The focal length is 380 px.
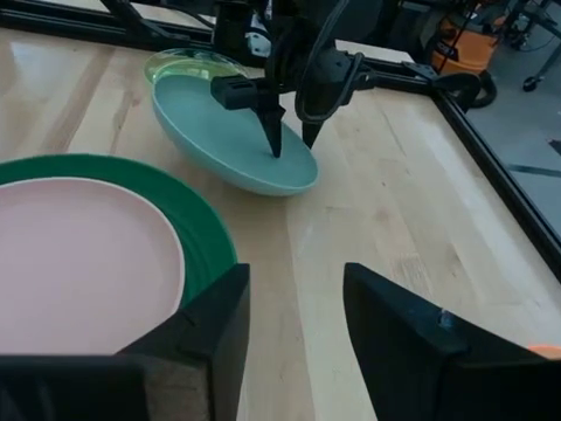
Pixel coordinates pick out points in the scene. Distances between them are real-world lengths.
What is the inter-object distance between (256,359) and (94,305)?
120mm

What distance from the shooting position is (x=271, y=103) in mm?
367

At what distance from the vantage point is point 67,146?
37.7 cm

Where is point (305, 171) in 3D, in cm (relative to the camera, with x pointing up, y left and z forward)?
(4.3, -2.6, 41.5)

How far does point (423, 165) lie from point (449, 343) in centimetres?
48.8

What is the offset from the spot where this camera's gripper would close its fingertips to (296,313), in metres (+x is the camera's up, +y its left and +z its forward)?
(-0.064, -0.008, 0.197)

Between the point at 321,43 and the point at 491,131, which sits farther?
the point at 491,131

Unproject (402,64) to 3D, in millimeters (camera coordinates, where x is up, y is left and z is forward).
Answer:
(266, -222, 704)

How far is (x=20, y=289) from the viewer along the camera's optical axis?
24.5cm

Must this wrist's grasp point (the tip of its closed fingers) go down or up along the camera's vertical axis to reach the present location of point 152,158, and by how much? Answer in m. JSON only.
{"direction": "up", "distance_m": 0.075}

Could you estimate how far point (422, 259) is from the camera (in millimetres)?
389

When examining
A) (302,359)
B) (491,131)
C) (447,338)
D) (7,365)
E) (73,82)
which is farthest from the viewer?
(491,131)

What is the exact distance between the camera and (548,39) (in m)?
3.731

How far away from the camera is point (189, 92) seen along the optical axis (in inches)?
15.53

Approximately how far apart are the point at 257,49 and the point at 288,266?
0.394 metres

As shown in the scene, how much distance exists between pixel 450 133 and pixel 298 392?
19.10 inches

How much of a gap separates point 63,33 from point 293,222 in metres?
0.449

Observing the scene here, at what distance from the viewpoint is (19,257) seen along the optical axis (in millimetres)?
260

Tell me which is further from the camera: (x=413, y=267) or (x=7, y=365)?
(x=413, y=267)

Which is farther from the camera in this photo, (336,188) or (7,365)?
(336,188)

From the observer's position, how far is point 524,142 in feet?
8.709

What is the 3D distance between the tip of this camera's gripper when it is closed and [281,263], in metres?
0.231

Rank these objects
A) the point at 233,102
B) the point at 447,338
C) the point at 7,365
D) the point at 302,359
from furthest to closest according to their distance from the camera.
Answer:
the point at 233,102 > the point at 302,359 > the point at 447,338 > the point at 7,365

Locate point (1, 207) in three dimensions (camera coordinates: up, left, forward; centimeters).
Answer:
(0.2, 21.0, 27.0)

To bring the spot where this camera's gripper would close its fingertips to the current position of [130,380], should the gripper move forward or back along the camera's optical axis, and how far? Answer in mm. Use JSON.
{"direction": "back", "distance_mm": 76}

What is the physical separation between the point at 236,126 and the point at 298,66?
0.111m

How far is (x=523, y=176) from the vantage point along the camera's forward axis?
2345 millimetres
